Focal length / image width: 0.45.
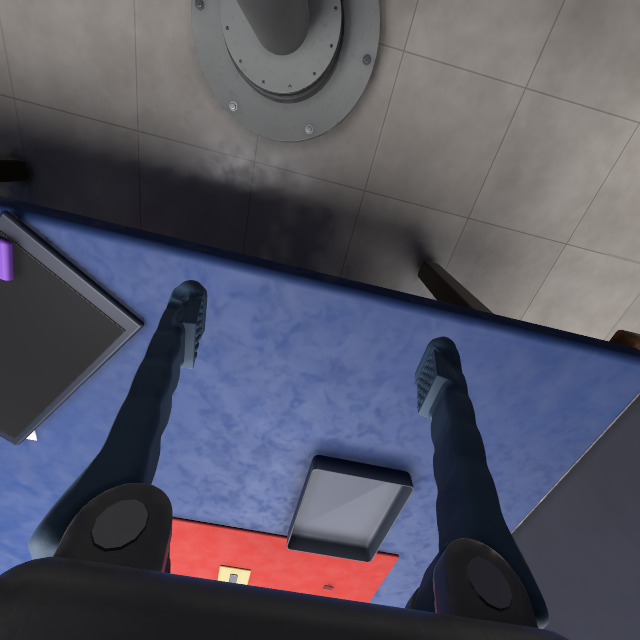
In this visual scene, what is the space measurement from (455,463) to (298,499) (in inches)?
25.90

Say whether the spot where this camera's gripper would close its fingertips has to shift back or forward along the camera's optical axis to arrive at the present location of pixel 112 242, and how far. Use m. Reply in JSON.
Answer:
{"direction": "forward", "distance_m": 0.241}

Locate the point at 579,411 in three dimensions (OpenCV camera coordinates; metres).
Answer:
(0.448, 0.158, 0.525)

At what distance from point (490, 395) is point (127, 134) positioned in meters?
1.32

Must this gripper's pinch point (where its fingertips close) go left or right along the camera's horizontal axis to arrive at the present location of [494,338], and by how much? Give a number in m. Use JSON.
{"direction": "right", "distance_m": 0.269}

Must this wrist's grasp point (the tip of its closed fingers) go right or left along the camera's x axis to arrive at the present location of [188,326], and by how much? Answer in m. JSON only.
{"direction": "left", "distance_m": 0.055}

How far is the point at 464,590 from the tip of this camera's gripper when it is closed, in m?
0.13

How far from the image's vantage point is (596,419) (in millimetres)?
532

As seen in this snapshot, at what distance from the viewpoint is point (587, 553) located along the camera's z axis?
1.53 metres

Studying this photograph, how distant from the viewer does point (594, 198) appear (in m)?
1.08

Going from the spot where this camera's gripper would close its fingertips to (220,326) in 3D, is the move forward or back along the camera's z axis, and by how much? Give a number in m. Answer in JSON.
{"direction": "forward", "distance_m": 0.294}

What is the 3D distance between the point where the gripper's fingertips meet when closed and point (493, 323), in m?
0.39

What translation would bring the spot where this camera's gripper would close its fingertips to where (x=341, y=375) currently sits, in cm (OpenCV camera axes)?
(3.7, 8.5, 32.9)

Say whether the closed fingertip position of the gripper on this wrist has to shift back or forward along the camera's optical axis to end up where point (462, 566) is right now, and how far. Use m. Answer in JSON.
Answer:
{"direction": "back", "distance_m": 0.110}

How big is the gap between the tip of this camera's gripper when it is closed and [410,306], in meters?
0.31

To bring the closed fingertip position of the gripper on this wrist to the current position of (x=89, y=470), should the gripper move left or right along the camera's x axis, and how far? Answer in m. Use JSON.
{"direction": "left", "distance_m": 0.050}

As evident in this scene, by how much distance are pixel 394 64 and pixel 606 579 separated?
2348 millimetres

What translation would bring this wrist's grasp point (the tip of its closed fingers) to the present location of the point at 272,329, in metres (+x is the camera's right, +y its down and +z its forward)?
(-0.072, 0.007, 0.294)

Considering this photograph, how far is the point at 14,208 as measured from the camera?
41.0 centimetres

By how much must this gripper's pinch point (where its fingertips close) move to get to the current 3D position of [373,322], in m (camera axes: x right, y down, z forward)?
(0.083, -0.004, 0.283)
